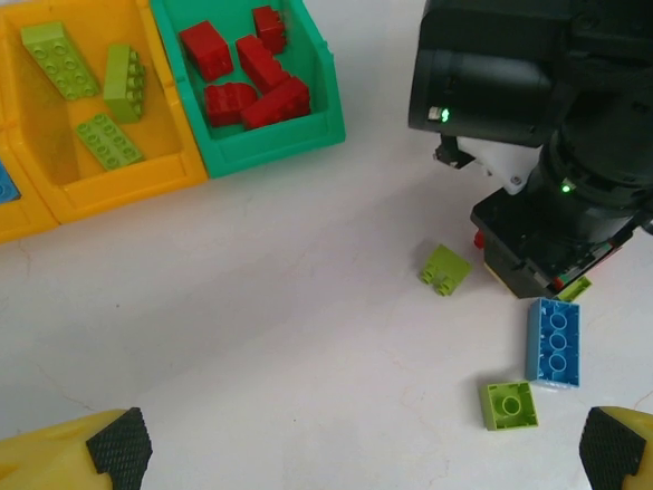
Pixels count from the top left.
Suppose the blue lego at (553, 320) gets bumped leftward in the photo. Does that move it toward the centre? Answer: yes
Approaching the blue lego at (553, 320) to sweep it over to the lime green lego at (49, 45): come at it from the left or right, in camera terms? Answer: right
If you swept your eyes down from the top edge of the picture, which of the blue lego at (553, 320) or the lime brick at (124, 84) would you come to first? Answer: the lime brick
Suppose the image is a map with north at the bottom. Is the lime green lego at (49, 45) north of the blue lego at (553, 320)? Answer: no
